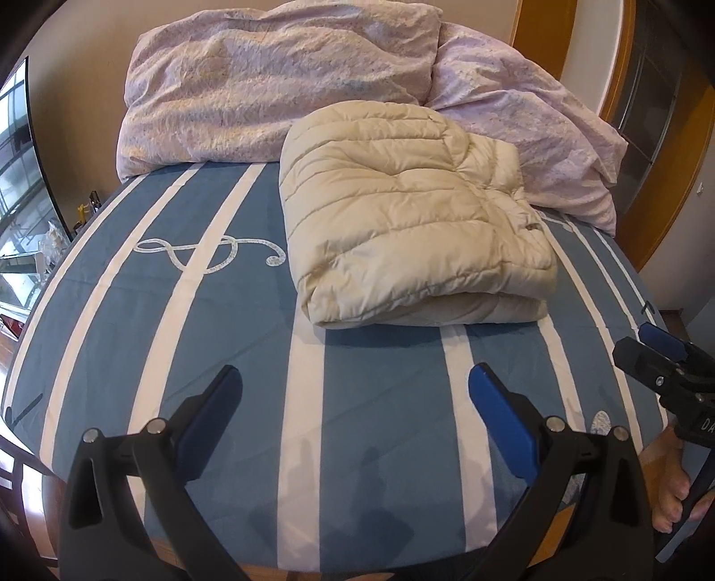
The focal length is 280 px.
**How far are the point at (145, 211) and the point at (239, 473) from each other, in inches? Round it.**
15

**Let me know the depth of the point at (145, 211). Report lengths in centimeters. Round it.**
32

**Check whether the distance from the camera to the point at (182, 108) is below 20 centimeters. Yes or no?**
no

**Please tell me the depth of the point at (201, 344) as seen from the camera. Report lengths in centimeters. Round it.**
21

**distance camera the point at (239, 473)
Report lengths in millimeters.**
147

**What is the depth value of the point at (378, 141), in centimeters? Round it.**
26

